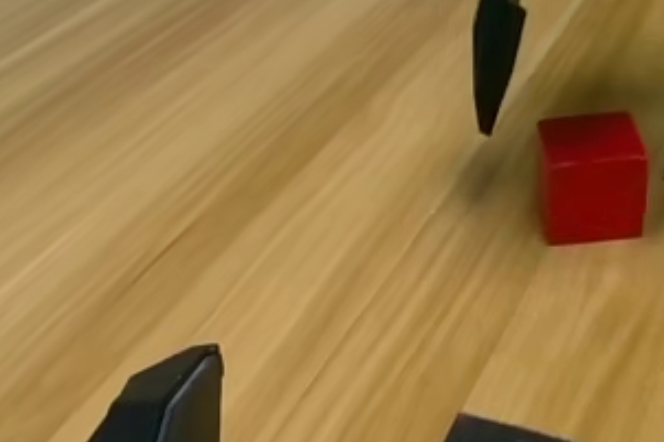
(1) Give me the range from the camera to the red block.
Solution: about 34.6 centimeters
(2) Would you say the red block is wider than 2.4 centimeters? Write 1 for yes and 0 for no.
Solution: 1
